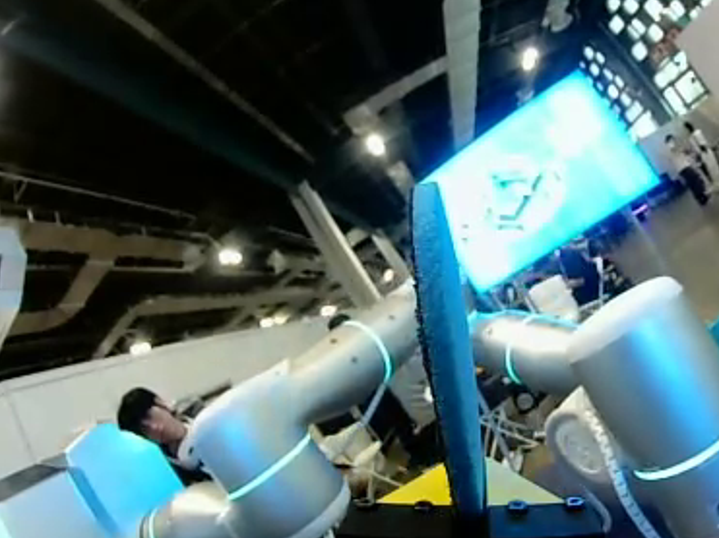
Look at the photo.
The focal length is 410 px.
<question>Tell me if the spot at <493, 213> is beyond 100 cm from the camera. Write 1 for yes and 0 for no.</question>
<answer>1</answer>
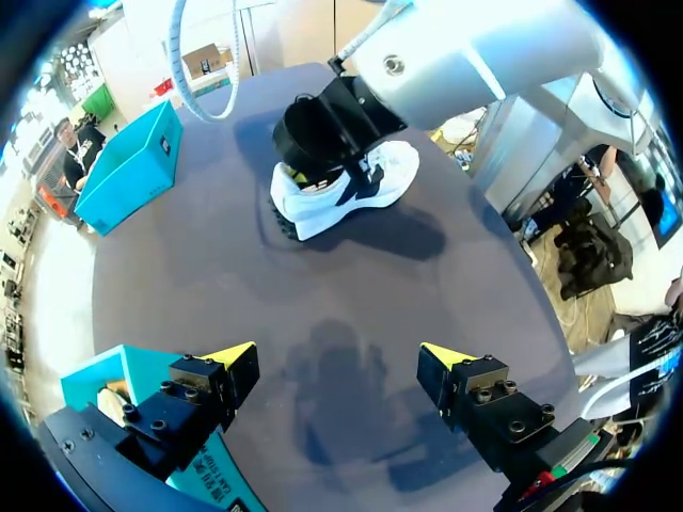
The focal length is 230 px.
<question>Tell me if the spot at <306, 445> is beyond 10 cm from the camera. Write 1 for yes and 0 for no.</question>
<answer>1</answer>
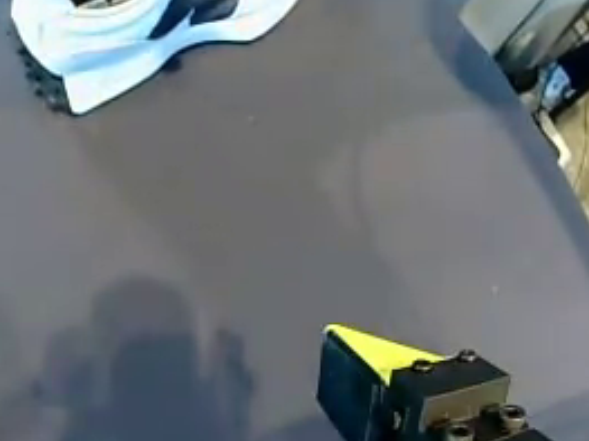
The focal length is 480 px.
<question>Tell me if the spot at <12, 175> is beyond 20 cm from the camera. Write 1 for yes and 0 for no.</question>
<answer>1</answer>
